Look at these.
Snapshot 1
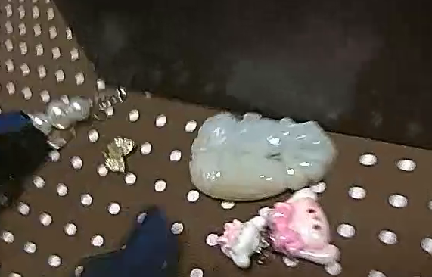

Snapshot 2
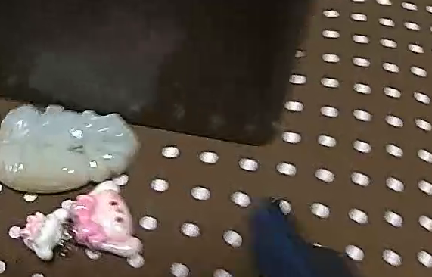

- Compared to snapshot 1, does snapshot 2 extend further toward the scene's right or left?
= right
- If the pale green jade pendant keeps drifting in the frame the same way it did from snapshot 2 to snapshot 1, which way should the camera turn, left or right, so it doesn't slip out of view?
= right
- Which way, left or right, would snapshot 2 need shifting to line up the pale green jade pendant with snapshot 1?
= right
